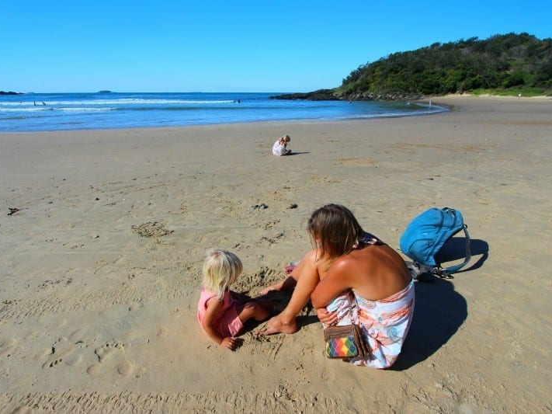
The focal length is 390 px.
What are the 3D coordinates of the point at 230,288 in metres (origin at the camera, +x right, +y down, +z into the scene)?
(-0.41, 0.75, 3.53)

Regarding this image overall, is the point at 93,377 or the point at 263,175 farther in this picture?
the point at 263,175

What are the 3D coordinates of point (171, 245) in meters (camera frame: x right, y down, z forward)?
(-1.20, 0.45, 4.44)

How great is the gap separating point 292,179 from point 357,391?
17.1 feet

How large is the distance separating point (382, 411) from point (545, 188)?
563cm

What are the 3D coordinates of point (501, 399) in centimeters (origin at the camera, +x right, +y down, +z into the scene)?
(133, 113, 225)

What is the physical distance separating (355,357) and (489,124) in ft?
56.6

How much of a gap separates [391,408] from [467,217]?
11.6 feet

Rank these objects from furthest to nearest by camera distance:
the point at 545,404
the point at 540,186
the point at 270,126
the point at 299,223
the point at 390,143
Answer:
the point at 270,126, the point at 390,143, the point at 540,186, the point at 299,223, the point at 545,404

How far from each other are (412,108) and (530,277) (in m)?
33.8

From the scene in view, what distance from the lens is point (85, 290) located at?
3.52 metres

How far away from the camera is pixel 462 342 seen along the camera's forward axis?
9.01 feet

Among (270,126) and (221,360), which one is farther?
(270,126)

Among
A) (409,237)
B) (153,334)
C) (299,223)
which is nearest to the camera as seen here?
(153,334)

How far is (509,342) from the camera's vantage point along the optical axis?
272 centimetres

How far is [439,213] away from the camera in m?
3.91

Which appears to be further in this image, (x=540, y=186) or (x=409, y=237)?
(x=540, y=186)

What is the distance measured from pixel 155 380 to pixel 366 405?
134 centimetres

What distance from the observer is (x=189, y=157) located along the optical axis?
31.5 feet

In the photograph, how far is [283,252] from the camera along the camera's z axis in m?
4.20

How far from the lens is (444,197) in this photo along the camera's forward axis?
5.87 metres

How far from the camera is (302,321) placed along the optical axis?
3051mm

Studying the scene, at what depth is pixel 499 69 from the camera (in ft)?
197
